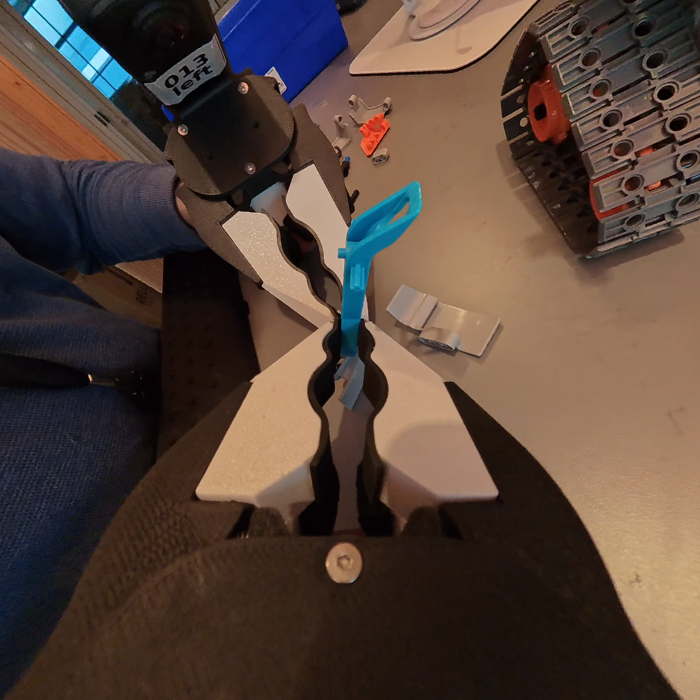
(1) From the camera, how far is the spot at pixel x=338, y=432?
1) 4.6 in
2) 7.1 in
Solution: 2
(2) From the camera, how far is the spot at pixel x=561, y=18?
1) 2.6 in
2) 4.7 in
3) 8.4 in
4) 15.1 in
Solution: 2
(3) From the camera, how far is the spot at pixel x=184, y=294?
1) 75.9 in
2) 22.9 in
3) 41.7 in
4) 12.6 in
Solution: 4
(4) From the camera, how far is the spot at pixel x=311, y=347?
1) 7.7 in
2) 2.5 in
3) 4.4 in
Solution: 3
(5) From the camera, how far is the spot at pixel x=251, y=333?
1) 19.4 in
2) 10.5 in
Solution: 2
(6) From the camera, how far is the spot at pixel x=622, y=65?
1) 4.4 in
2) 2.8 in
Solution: 1
